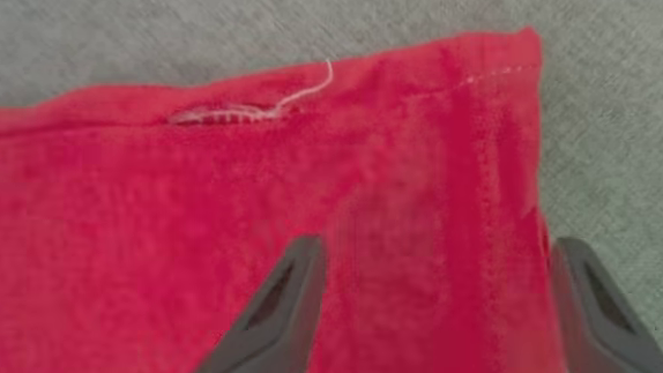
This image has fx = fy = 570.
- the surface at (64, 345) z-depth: 0.143 m
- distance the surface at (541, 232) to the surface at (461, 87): 0.039 m
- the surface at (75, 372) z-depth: 0.143 m
